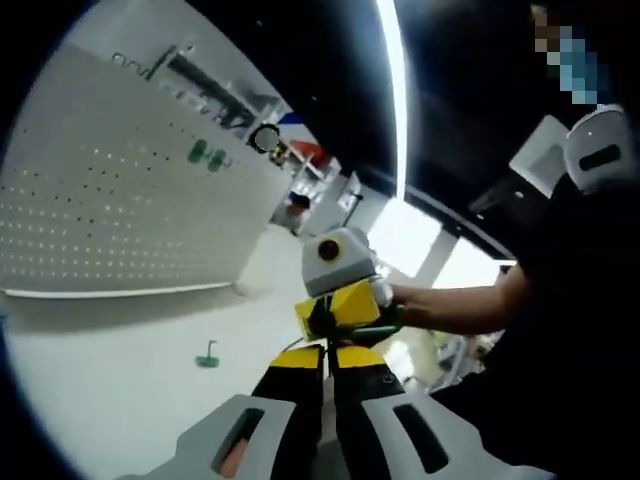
Between the surface at (236, 193) and the bright ceiling light strip located at (398, 90), the one closer to the camera is the surface at (236, 193).
The surface at (269, 268) lies at a distance from the surface at (362, 99) of about 2.9 m.
Taking depth into account, the surface at (478, 203) and the bright ceiling light strip located at (398, 90) are 2.9 m apart.
Relative to the camera, the surface at (448, 254) sits at a depth of 4.7 m.
Relative to the camera, the surface at (480, 137) is deeper than the surface at (269, 268) by 1.0 m.
The real-world distance between the surface at (236, 193) and the surface at (480, 137) is approximately 2.9 m.
Looking at the surface at (478, 203) and the surface at (362, 99), what sits nearer the lens is the surface at (362, 99).
The distance from the camera to the surface at (143, 230) is 0.3 m.
